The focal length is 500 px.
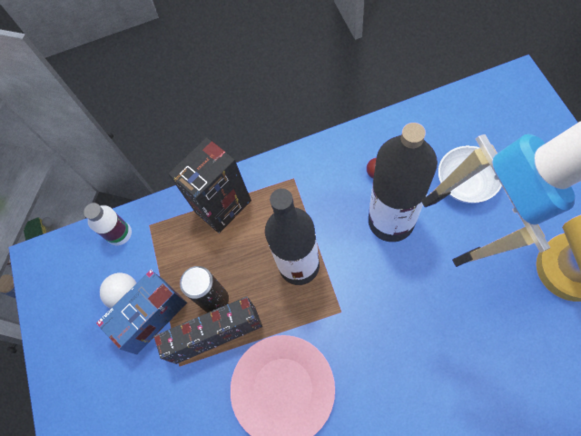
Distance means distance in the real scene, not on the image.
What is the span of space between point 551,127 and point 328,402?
2.234ft

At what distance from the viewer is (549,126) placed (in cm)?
98.1

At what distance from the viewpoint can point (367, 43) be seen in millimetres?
2231

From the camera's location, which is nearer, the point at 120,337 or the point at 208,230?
the point at 120,337

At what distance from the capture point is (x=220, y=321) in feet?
2.656

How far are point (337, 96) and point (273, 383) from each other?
5.054ft

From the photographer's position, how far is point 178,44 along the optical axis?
2329 mm

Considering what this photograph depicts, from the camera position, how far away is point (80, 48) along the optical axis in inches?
93.60

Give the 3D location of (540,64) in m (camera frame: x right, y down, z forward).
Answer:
(1.058, -0.647, 2.103)

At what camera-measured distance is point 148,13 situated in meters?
2.356

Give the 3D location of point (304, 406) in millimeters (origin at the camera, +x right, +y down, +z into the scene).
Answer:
(23, 313, 826)

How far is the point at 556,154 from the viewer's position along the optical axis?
390 mm

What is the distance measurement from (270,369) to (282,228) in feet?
0.953

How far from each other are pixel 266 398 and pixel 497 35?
1.979m

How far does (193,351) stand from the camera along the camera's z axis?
2.774 feet

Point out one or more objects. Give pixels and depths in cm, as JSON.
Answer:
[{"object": "box", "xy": [211, 184], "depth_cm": 81.9}, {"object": "plate", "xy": [282, 388], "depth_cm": 84.0}, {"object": "ball", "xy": [115, 288], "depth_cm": 86.9}, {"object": "bottle", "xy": [291, 240], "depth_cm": 71.6}]

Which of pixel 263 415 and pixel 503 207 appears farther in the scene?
pixel 503 207

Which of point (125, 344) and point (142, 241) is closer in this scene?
point (125, 344)
